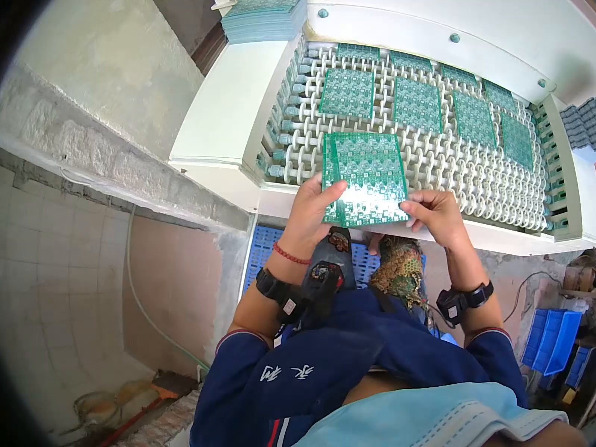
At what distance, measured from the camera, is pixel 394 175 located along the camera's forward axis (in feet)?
1.057

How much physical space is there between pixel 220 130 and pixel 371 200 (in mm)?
257

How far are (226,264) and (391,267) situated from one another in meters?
1.101

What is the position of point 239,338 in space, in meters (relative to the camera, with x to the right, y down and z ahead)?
(-0.095, 0.177, 0.316)

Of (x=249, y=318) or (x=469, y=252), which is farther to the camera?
(x=249, y=318)

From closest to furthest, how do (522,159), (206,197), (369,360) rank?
(369,360), (522,159), (206,197)

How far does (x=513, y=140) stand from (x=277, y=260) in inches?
23.64

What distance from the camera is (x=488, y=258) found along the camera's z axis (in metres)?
1.136

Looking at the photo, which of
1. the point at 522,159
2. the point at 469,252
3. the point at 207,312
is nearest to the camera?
the point at 469,252

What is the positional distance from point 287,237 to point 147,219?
1.935 metres

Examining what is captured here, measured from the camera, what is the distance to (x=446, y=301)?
0.290 metres

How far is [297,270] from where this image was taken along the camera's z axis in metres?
0.347

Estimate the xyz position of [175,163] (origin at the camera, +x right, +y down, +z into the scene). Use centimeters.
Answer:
(-21.3, -10.3, 34.6)

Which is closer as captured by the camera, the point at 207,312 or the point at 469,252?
the point at 469,252

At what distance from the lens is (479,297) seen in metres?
0.273

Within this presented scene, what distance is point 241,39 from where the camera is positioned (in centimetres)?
34.8

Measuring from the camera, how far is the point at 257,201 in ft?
4.342

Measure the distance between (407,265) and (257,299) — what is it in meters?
0.454

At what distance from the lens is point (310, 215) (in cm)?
32.1

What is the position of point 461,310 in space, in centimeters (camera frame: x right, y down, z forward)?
(27.0, 14.9, 29.3)

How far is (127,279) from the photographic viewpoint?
165.9 centimetres

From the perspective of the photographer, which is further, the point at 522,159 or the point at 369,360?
the point at 522,159

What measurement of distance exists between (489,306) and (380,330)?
20.2cm
